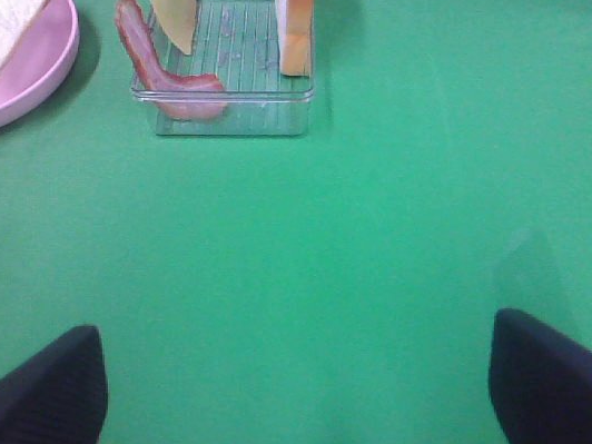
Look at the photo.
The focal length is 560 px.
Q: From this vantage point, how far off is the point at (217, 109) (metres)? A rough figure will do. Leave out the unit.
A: 0.42
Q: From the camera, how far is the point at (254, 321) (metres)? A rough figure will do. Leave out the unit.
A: 0.35
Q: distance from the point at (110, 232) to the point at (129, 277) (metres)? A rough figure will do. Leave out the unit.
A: 0.04
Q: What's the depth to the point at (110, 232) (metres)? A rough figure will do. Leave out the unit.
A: 0.39
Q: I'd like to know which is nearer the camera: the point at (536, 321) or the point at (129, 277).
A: point at (536, 321)
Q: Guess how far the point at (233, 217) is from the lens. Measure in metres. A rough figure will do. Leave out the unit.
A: 0.39
